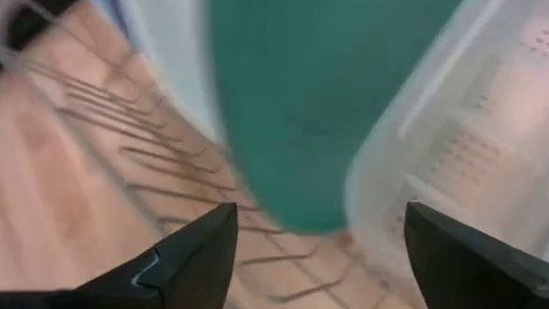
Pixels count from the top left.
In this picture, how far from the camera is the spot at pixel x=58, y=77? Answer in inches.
18.8
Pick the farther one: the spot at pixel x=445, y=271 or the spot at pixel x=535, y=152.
spot at pixel x=535, y=152
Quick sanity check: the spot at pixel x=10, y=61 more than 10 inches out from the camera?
Yes
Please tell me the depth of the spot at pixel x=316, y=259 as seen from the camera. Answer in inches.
10.0
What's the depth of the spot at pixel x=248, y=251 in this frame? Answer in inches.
11.0
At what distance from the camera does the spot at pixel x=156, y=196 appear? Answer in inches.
13.3
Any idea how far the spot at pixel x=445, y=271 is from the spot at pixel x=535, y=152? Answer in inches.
7.6
